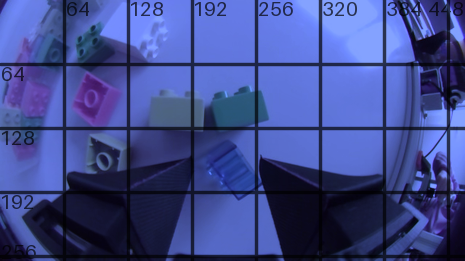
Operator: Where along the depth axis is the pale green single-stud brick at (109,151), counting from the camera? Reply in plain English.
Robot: The depth of the pale green single-stud brick at (109,151) is 3.7 inches.
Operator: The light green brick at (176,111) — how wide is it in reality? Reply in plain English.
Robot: A grasp on the light green brick at (176,111) requires a jaw opening of about 0.8 inches.
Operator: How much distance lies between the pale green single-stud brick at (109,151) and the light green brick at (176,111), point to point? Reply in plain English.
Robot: The segment joining the pale green single-stud brick at (109,151) and the light green brick at (176,111) has a length of 2.4 inches.
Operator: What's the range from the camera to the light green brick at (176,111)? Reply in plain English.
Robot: Relative to the camera, the light green brick at (176,111) sits at a depth of 3.5 inches.
